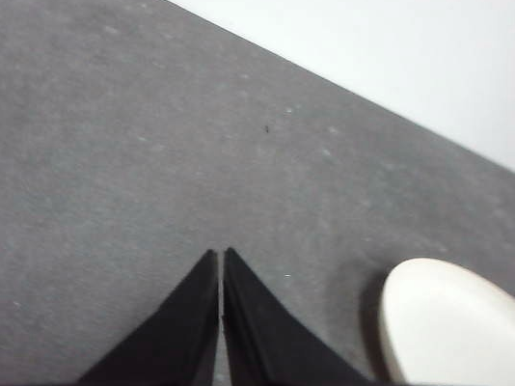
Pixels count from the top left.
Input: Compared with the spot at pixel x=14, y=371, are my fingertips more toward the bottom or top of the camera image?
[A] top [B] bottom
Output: A
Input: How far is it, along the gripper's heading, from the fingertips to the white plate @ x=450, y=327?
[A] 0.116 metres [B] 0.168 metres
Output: B
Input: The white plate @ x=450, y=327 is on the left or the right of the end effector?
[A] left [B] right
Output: B
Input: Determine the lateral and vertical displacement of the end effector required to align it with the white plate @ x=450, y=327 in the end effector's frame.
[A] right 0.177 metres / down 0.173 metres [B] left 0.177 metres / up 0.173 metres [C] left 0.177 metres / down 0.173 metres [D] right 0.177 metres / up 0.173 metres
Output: A
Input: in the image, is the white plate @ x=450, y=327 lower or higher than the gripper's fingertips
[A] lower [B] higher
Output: A
